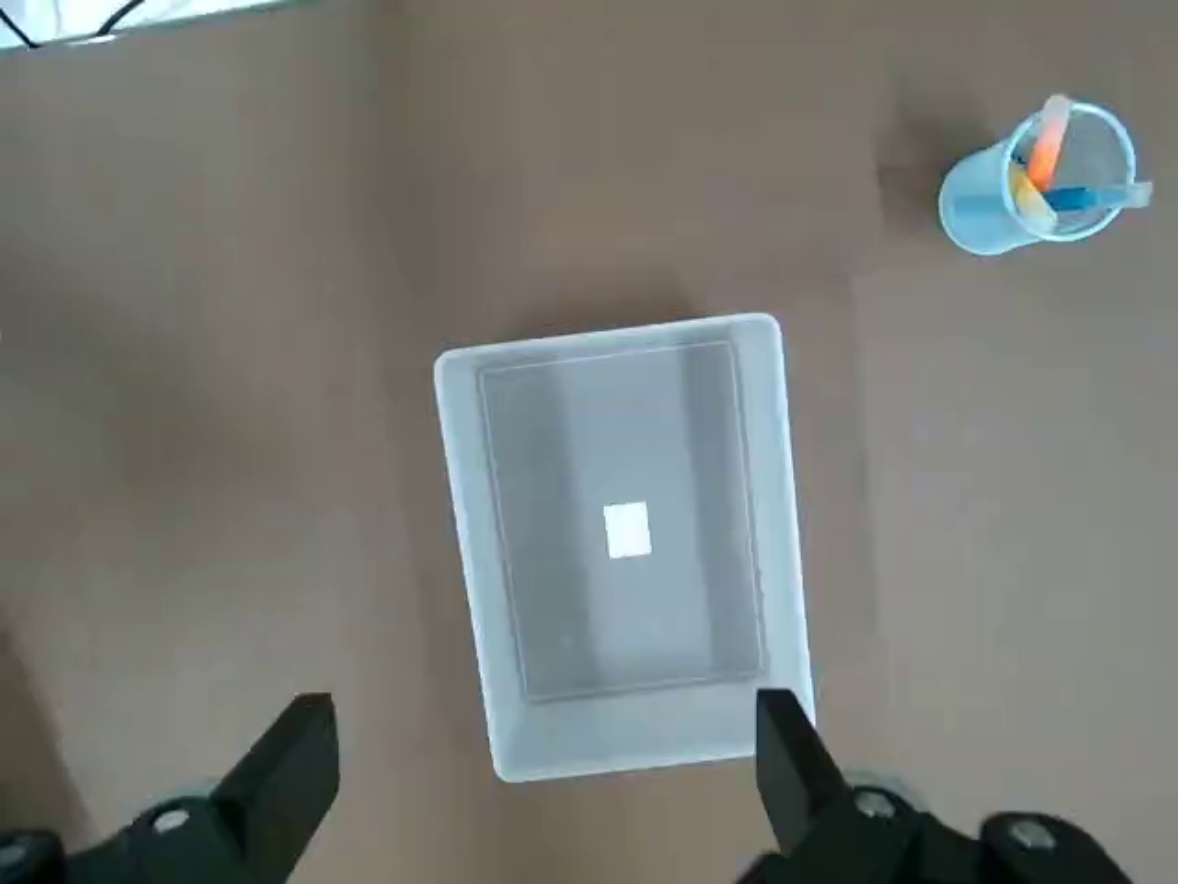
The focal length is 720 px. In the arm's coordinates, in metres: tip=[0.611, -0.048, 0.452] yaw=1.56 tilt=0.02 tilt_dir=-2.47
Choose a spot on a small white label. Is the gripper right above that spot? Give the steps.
Small white label: pixel (628, 533)
Spot straight below the gripper: (590, 457)
Gap right in the image ~ 0.032 m
Gap up in the image ~ -0.065 m
Image right, in the arm's axes = (cos(yaw), sin(yaw)) = (cos(1.56), sin(1.56)) = (0.011, 1.000)
Image up, in the arm's axes = (-sin(yaw), cos(yaw)) = (-1.000, 0.011)
Move = gap right * image right + gap up * image up = 0.032 * (0.011, 1.000) + (-0.065) * (-1.000, 0.011) = (0.065, 0.031) m
Goal = tip + move = (0.611, -0.048) + (0.065, 0.031) = (0.676, -0.017) m
Length of the move = sqrt(0.065**2 + 0.031**2) = 0.072 m
Lined up (within 0.02 m)? 0.072 >= 0.02, so no
